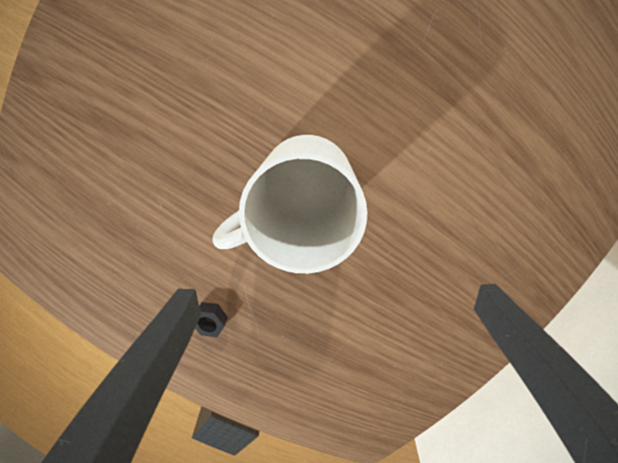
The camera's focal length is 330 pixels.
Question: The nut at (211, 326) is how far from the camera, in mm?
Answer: 333mm, roughly.

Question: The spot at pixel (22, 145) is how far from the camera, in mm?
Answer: 263mm, roughly.

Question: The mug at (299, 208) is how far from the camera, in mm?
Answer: 283mm, roughly.

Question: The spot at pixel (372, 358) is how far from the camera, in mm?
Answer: 354mm, roughly.

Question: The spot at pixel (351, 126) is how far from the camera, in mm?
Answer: 259mm, roughly.

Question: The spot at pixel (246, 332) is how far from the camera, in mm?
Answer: 343mm, roughly.

